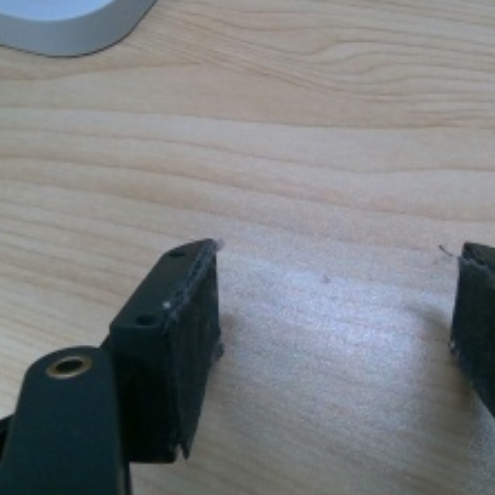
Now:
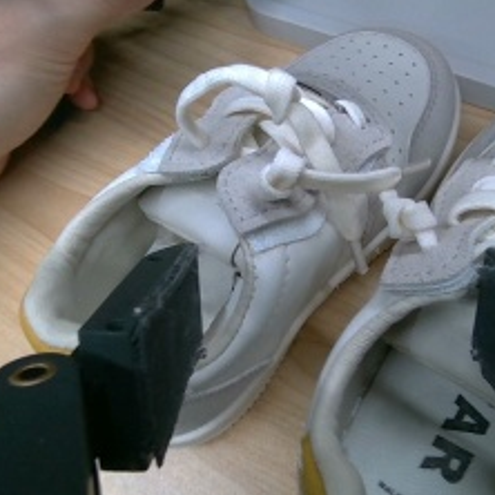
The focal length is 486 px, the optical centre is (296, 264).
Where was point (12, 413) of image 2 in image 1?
on the gripper
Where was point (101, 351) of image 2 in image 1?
on the gripper
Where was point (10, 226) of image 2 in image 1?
out of view
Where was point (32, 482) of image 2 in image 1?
on the gripper
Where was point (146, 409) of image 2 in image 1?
on the gripper
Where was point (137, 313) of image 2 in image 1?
on the gripper
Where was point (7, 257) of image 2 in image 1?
out of view
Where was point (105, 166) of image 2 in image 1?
out of view
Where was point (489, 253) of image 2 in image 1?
on the gripper
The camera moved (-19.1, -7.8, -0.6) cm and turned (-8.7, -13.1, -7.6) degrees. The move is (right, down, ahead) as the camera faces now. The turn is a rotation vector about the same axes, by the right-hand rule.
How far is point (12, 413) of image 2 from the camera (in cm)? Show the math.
Match in image 1: it moves with the camera, so can't triangulate
Depth by eye ≈ 6.0 cm
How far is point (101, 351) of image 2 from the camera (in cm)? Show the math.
Match in image 1: it moves with the camera, so can't triangulate
Depth by eye ≈ 7.0 cm
